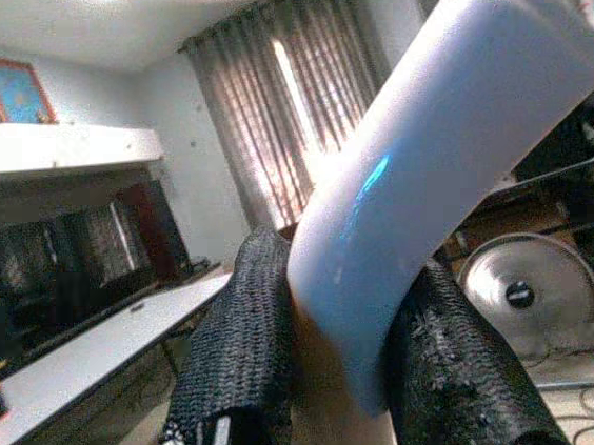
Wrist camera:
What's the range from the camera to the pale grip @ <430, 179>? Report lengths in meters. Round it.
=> 0.06 meters
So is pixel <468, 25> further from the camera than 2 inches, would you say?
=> yes
